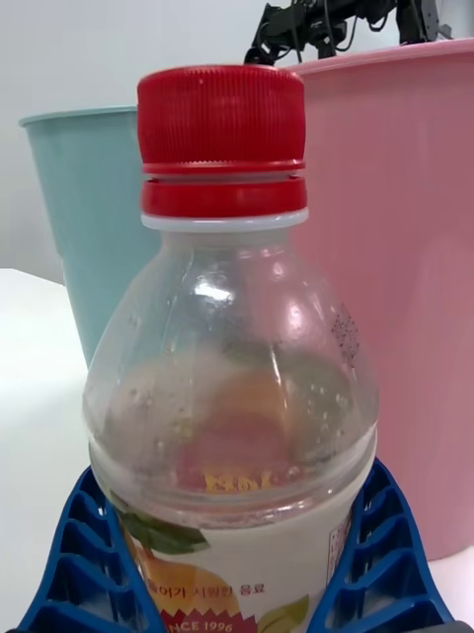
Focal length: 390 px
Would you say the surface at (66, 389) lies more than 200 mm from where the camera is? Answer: Yes.
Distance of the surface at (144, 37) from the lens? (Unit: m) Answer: It's 1.44 m away.
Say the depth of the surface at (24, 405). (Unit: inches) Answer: Approximately 13 in.
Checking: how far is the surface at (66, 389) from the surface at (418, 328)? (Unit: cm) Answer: I'd say 32 cm.
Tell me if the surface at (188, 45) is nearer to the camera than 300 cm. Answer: Yes.
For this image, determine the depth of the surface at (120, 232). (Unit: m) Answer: The surface at (120, 232) sits about 0.23 m away.
